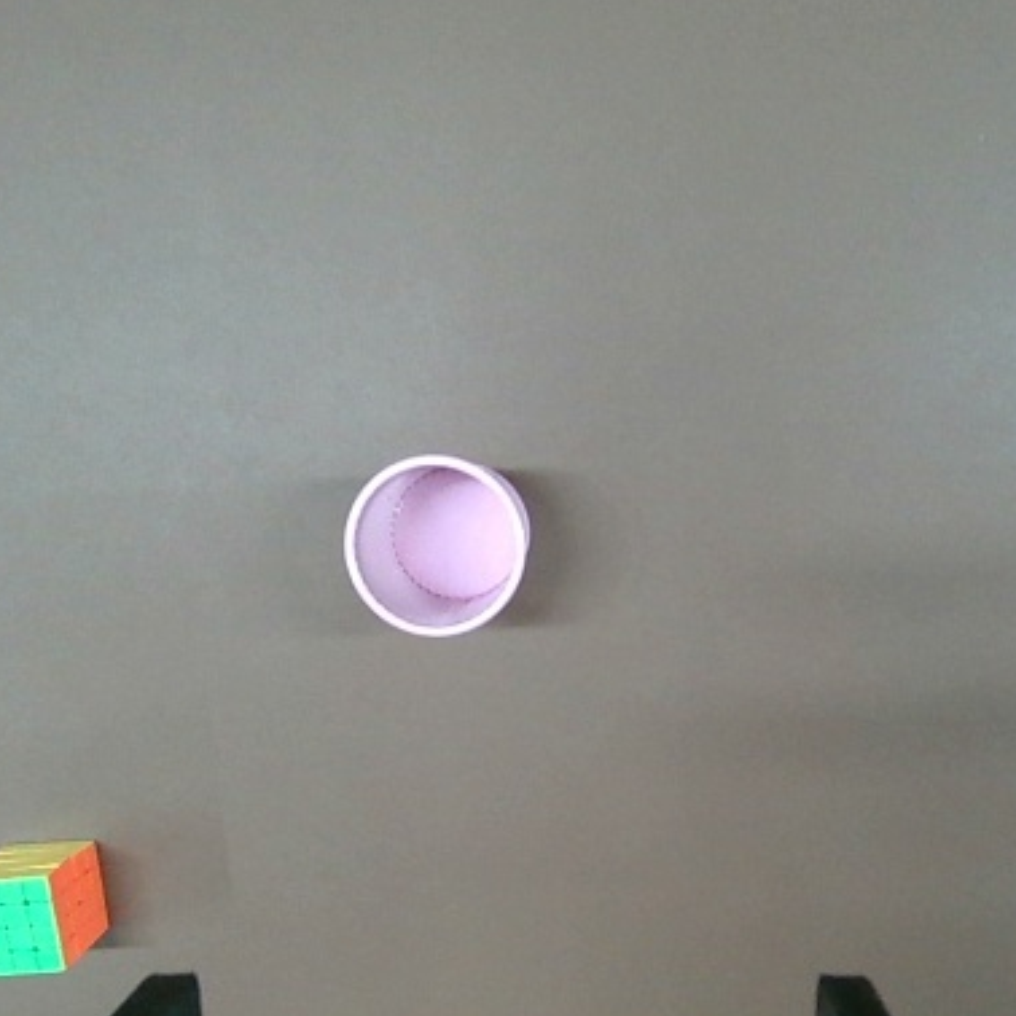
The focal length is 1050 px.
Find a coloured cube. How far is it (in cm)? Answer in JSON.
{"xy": [33, 904], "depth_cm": 59.5}
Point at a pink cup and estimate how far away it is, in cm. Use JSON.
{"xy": [439, 530], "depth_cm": 60.7}
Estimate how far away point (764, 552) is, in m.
0.613
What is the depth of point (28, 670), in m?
0.632
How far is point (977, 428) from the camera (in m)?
0.598
